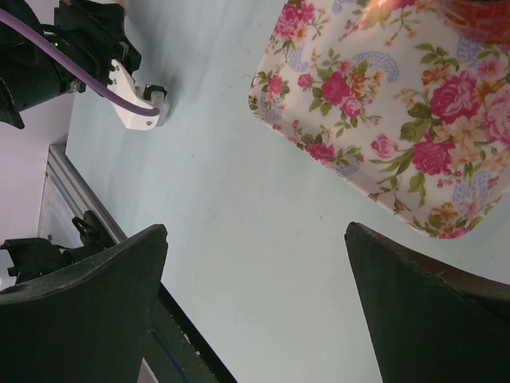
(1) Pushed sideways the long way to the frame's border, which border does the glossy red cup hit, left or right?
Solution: left
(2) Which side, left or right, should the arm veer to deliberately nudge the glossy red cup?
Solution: right
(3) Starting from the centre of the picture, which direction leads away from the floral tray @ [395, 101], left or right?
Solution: left
